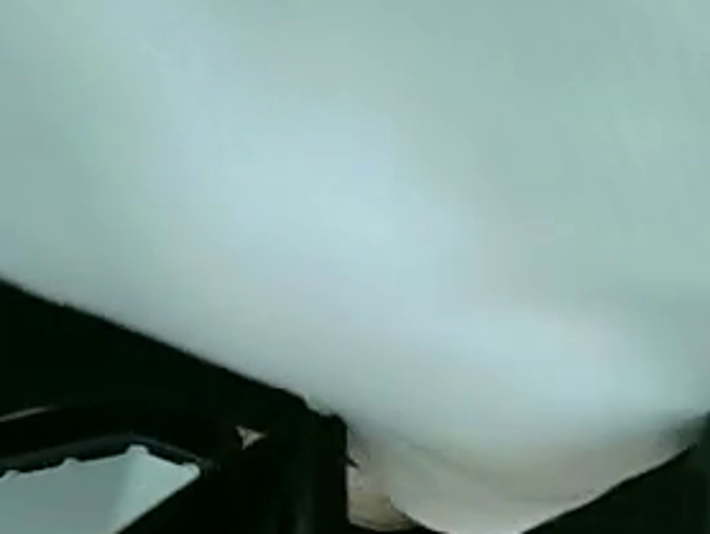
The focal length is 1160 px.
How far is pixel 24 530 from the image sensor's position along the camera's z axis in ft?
0.584

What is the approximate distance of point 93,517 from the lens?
17.1cm

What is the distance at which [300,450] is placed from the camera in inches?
6.48

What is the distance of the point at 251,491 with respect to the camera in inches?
6.11

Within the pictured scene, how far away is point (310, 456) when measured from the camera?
165mm
